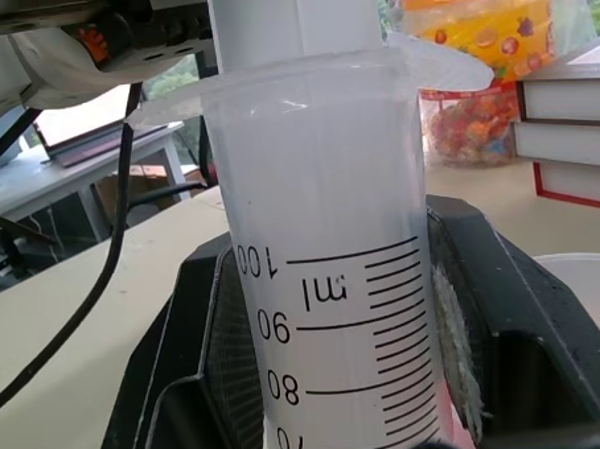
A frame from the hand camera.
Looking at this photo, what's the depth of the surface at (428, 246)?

8.3cm.

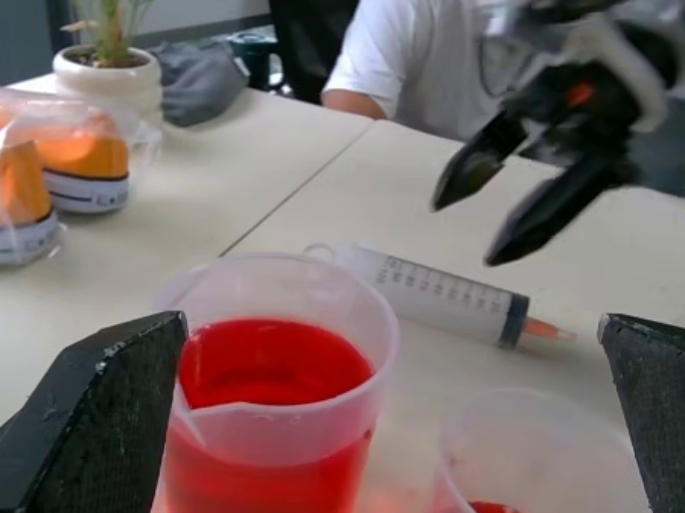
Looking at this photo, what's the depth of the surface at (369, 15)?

91.6cm.

